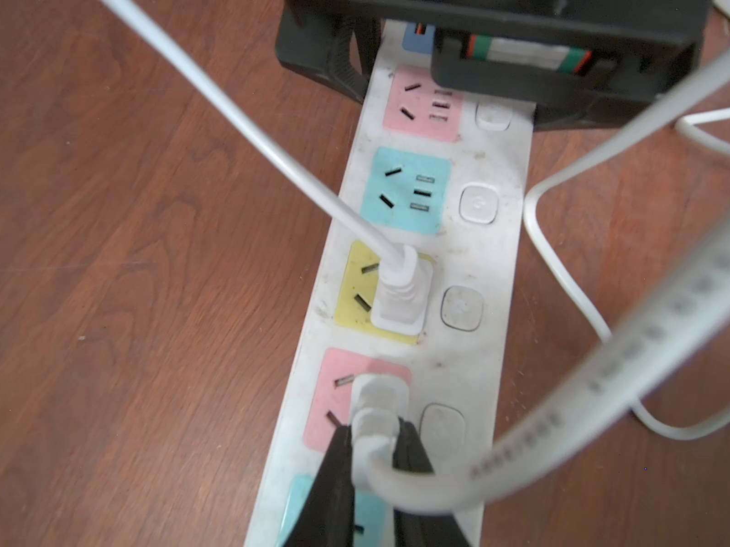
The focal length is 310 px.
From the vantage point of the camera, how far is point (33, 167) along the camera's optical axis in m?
0.173

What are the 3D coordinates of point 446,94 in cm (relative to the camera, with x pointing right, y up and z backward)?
(3.5, 7.1, -12.8)

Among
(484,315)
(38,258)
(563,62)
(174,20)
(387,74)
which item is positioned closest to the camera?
(563,62)

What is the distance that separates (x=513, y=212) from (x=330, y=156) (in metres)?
0.100

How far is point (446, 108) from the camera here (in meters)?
0.127

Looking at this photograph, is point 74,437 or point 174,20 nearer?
point 74,437

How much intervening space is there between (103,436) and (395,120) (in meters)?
0.182

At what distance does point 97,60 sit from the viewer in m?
0.188

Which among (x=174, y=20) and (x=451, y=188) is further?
(x=174, y=20)

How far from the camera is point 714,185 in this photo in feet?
0.517

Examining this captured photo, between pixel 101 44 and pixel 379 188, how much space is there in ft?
0.659

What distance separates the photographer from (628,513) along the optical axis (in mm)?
128

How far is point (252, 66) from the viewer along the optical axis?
0.184 meters

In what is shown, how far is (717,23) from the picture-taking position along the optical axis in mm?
179

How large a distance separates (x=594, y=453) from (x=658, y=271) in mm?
91

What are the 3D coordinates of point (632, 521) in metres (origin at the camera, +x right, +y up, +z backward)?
(0.116, -0.100, -0.127)

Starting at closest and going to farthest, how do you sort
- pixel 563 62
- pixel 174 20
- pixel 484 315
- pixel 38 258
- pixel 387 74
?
1. pixel 563 62
2. pixel 484 315
3. pixel 387 74
4. pixel 38 258
5. pixel 174 20

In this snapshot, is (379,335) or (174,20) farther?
(174,20)

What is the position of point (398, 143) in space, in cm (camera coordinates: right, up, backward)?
(1.4, 5.0, -12.6)

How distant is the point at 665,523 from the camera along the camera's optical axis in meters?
0.126

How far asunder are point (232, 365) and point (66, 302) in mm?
87

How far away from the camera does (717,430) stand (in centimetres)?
13.3

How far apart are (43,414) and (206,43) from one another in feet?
0.654
